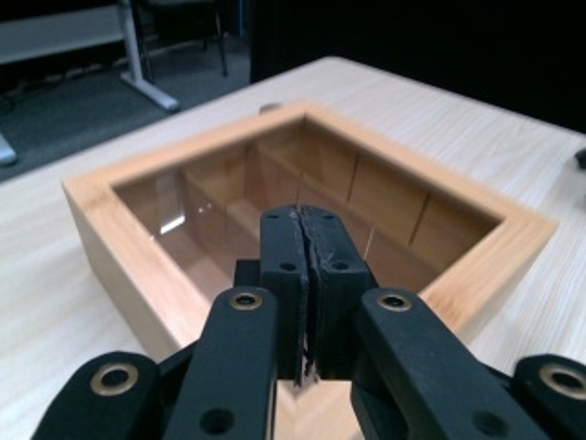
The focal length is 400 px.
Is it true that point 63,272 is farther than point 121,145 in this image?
No

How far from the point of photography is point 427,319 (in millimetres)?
68

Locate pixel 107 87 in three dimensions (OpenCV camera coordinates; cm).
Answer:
(-104.5, -74.7, 215.6)

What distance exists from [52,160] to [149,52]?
56.48 inches

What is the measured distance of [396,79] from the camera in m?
0.694

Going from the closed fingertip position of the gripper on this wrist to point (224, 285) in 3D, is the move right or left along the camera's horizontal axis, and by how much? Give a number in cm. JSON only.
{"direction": "left", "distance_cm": 5.5}

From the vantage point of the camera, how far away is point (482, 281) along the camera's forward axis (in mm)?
226

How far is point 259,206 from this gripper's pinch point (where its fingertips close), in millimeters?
245

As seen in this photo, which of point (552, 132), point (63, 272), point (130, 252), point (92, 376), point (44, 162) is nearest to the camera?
point (92, 376)

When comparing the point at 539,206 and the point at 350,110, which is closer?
the point at 539,206

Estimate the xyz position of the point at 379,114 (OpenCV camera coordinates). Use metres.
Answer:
(0.124, -0.151, 0.580)

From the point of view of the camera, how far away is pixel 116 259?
210mm

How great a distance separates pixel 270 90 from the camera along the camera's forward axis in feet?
2.034

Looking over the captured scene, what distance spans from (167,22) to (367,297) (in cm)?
307.8

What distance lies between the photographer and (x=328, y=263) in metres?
0.082

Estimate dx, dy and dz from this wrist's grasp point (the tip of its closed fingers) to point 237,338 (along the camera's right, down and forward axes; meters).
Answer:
(-0.010, 0.011, -0.052)

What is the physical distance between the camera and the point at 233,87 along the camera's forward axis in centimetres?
230.3

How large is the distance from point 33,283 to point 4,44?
1.872 m

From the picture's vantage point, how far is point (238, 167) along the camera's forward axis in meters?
0.342

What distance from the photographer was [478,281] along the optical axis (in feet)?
0.744

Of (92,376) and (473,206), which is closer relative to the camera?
(92,376)

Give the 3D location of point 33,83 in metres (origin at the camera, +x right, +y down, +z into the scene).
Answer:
(-1.429, -0.754, 2.079)

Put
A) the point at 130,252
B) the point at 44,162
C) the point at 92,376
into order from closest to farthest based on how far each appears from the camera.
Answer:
the point at 92,376
the point at 130,252
the point at 44,162

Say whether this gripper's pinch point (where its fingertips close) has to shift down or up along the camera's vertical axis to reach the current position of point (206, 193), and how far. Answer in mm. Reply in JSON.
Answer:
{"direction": "up", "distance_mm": 27}

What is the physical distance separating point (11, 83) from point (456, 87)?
2154 millimetres

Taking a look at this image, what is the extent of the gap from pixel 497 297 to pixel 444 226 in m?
0.083

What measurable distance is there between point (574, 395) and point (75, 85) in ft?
8.384
